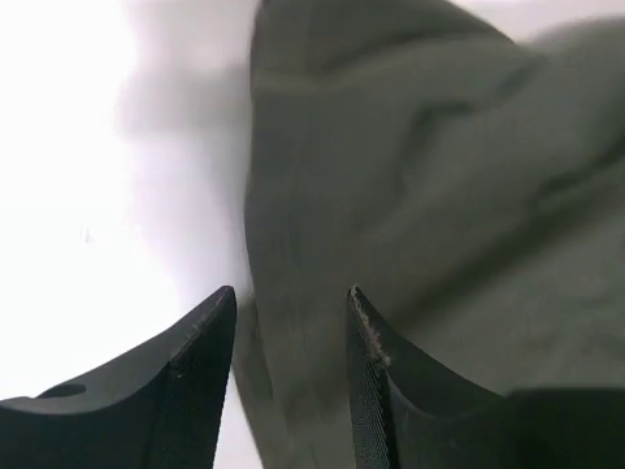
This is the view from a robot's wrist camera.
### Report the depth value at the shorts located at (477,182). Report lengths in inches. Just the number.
9.4

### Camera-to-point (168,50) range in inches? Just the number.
7.6

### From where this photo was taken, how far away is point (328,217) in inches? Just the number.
8.9

